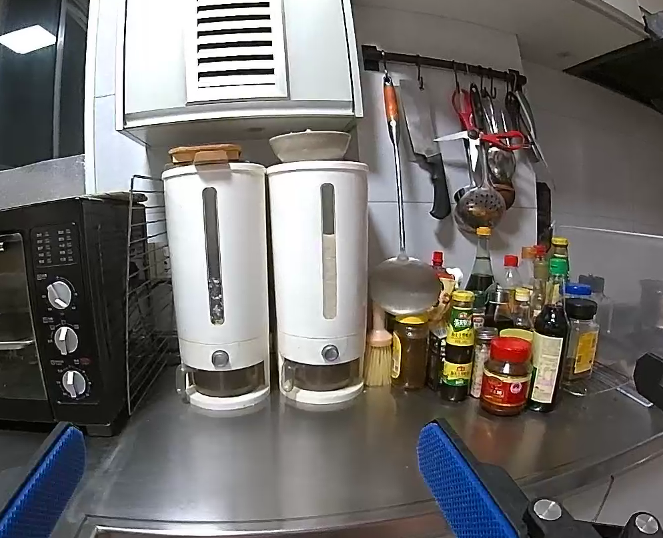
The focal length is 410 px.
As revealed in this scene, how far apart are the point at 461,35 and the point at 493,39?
9.4cm

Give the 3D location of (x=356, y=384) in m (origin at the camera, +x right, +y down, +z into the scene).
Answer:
(0.049, 0.205, 0.717)

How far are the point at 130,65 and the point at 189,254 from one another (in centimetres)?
38.9

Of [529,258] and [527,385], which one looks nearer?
[527,385]

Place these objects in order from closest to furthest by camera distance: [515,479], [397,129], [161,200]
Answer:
1. [515,479]
2. [397,129]
3. [161,200]

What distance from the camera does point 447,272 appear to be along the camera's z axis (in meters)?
0.730

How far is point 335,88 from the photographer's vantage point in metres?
0.704

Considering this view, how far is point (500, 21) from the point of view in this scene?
0.782 meters

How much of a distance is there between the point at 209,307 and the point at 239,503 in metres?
0.303

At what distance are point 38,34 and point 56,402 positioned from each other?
1.312 m

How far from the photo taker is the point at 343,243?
2.089 feet

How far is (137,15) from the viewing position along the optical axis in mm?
610

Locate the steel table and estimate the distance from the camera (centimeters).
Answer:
(274, 467), 47.9 centimeters

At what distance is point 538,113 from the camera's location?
1016 mm

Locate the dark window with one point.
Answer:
(24, 40)

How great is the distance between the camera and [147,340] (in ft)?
2.305

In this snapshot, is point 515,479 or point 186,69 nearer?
point 515,479

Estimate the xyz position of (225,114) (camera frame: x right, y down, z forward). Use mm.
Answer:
(-177, -277, 673)

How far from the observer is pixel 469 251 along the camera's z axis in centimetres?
87.8
